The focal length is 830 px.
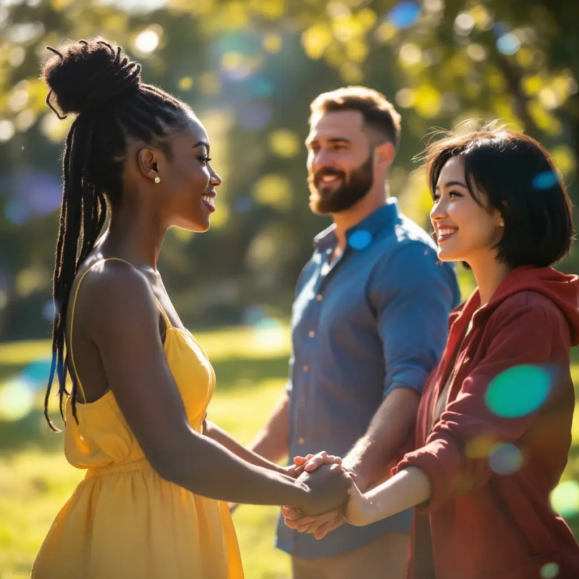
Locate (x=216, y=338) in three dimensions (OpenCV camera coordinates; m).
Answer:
(-2.34, 1.58, 26.89)

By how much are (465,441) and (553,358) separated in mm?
399

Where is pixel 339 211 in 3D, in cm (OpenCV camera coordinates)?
(26, -40, 427)

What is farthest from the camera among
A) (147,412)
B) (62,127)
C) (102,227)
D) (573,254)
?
(573,254)

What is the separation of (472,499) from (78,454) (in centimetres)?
131

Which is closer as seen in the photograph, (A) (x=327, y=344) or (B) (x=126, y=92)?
(B) (x=126, y=92)

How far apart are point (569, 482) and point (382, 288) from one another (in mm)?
5424

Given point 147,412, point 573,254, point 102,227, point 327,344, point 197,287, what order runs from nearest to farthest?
point 147,412, point 102,227, point 327,344, point 573,254, point 197,287

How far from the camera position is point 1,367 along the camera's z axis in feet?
70.6

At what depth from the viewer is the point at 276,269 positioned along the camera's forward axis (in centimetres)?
4147

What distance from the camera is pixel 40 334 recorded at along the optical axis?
3422cm

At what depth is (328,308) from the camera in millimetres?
3953

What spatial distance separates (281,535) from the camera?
13.5ft

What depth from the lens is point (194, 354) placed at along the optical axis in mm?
2699

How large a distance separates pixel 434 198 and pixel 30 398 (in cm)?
1469

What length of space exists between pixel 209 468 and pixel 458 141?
1.53 m

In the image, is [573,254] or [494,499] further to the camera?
[573,254]

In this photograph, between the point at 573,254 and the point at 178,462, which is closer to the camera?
the point at 178,462

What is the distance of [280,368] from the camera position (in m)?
18.3

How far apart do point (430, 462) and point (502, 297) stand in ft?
2.02

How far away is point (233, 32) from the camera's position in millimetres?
9078

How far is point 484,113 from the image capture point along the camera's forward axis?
898cm

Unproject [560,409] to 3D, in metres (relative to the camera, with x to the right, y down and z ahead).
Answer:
(0.90, 0.40, 2.79)
